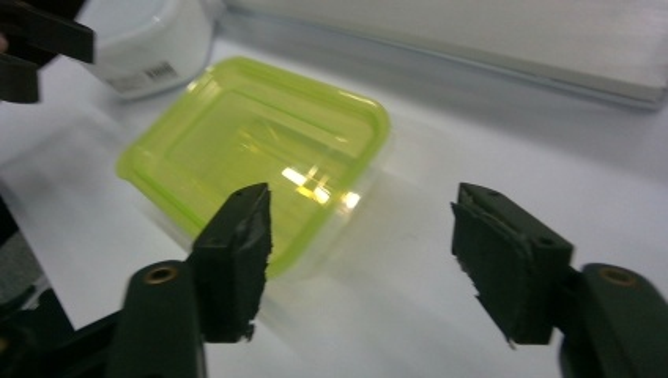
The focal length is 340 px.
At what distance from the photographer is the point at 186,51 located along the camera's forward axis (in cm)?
30.8

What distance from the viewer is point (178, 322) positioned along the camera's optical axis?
57mm

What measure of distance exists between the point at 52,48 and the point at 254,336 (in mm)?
235

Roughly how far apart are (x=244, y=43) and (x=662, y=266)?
34.5 centimetres

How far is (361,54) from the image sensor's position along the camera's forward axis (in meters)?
0.277

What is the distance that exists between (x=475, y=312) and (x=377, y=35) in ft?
0.701

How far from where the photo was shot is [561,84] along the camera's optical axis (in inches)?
8.02

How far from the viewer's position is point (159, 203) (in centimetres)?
19.4

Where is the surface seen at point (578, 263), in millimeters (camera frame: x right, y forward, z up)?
(114, 158, -35)

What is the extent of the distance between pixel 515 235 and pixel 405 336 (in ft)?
0.360

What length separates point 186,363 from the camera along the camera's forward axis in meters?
0.050

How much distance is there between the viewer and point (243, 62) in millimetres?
231

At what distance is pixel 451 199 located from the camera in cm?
19.2

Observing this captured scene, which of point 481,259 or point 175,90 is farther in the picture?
point 175,90

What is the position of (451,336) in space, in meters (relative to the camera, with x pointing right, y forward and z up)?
(0.055, 0.158, -0.069)

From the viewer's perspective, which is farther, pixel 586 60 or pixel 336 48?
pixel 336 48

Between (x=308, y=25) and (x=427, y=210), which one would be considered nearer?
(x=427, y=210)
